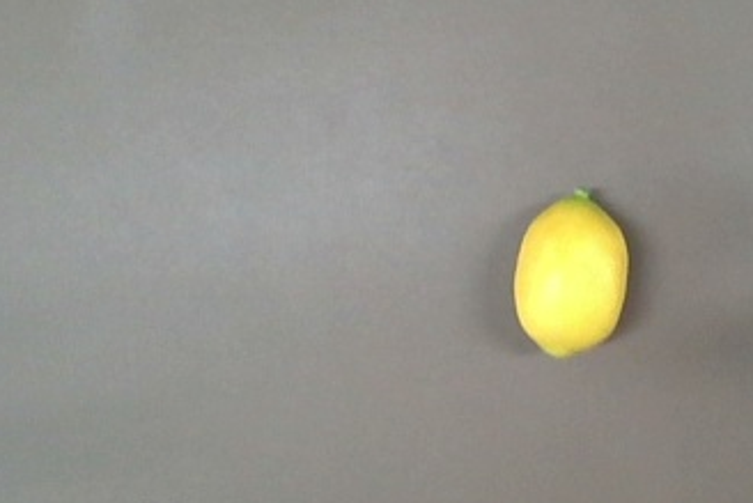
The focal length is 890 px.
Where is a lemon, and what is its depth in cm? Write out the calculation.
Location: (570, 274)
Edges: (571, 196), (571, 357)
Span in the image = 357 - 196 = 161 px
Physical span: about 9.0 cm
Depth = focal length * physical span / span in the image = 890 * 9.0 / 161 = 49.8 cm
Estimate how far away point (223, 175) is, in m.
0.550
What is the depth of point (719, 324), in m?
0.528
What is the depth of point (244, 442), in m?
0.554
